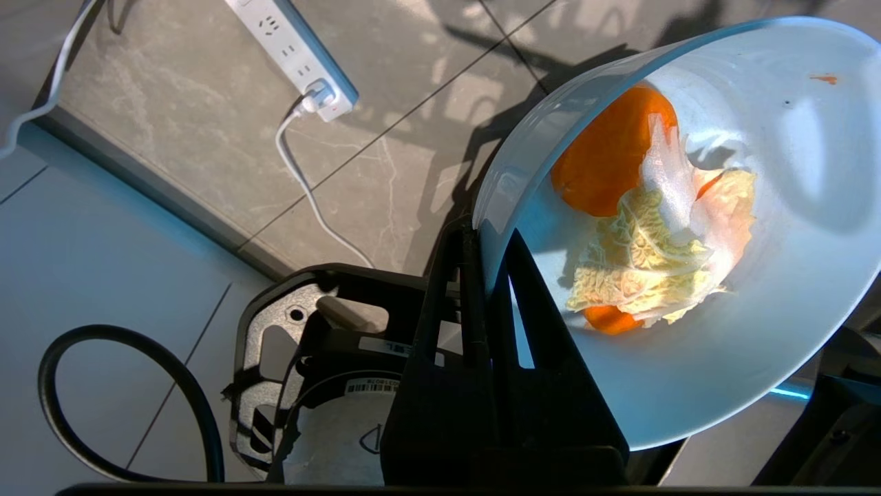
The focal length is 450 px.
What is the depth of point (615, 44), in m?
0.558
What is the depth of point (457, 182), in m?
0.724
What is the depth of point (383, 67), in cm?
60.4
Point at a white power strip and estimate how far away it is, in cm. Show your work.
Position in the image: (273, 21)
Opposite edges: (277, 64), (314, 34)
Size in the image = sqrt((314 - 277)**2 + (64 - 34)**2) = 48 px
Physical size ~ 6.2 cm
Distance from the camera = focal length * physical size / size in the image = 450 * 6.2 / 48 = 58.1 cm
